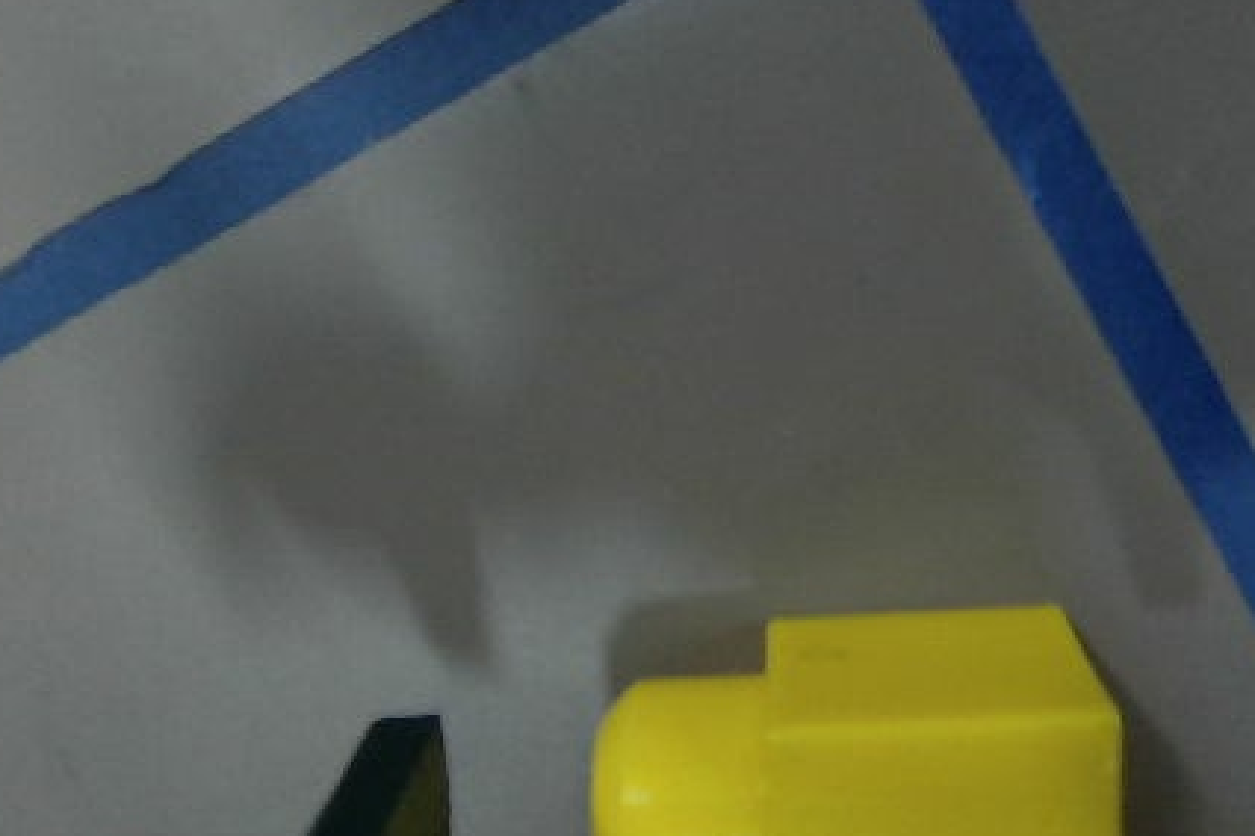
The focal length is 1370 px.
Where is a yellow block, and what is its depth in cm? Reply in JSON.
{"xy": [908, 790], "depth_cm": 14.6}
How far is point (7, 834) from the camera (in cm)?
17.6
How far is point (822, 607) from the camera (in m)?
0.174
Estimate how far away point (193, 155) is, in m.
0.166
